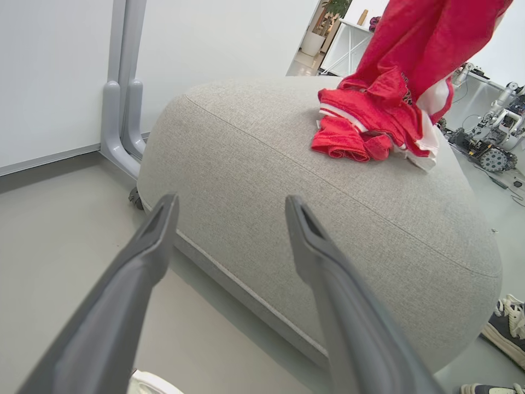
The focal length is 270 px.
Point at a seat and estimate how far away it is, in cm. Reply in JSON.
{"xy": [284, 180], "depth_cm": 34.8}
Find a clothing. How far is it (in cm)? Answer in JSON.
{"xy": [365, 126], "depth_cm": 35.5}
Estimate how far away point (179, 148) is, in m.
0.412
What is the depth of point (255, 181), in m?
0.361
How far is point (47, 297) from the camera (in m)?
0.421
